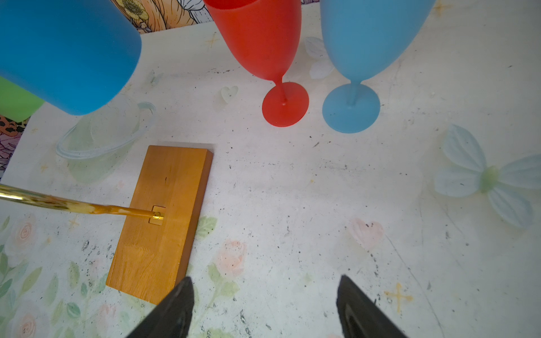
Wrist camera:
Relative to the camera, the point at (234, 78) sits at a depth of 0.343 m.
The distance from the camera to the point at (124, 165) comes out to 0.364 m.
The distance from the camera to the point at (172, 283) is 0.253 m.
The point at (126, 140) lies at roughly 0.380 m from the camera.
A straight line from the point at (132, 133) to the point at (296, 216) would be 0.357 m long.
